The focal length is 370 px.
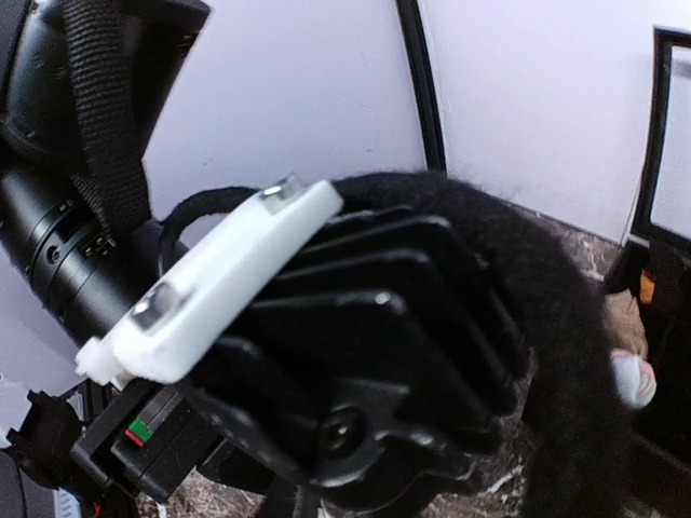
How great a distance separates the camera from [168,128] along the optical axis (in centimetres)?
44.5

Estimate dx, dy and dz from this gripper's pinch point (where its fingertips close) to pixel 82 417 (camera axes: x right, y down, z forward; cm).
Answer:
(-37.2, 18.0, 32.9)

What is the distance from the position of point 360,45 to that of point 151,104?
1.866 ft

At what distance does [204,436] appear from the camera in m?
0.085

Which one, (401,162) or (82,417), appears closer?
(82,417)

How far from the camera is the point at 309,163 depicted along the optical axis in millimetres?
589

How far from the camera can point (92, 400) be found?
44.8 centimetres

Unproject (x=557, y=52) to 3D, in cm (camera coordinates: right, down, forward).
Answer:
(31.3, -29.2, 39.9)

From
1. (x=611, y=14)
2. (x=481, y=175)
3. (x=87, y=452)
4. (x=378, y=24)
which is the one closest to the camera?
(x=87, y=452)

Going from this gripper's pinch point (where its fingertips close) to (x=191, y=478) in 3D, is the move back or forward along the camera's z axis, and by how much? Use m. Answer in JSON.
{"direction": "forward", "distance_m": 0.235}

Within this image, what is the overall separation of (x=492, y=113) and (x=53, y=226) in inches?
25.15

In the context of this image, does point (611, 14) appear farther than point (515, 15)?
No

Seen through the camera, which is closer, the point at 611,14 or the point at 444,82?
the point at 611,14

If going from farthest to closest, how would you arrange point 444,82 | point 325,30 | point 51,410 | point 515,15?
point 444,82, point 325,30, point 515,15, point 51,410

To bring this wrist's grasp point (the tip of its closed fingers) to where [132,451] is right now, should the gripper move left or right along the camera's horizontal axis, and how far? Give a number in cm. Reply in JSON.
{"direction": "left", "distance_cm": 5.1}

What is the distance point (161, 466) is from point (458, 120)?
0.703 meters

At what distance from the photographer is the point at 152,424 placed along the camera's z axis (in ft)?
0.259

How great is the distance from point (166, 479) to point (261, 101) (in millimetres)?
522

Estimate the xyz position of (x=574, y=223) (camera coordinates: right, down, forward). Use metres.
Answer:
(0.398, -0.059, 0.525)

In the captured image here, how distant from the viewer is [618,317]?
289 mm

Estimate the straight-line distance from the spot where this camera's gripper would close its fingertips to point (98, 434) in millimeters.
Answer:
65

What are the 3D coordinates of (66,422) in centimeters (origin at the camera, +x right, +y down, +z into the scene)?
(-26.6, 16.1, 27.5)

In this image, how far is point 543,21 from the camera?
0.387m

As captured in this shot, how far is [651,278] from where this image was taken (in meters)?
0.287

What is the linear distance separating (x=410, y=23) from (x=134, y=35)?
0.644 metres

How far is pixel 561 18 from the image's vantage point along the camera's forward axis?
1.188 feet

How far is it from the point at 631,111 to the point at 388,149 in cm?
43.2
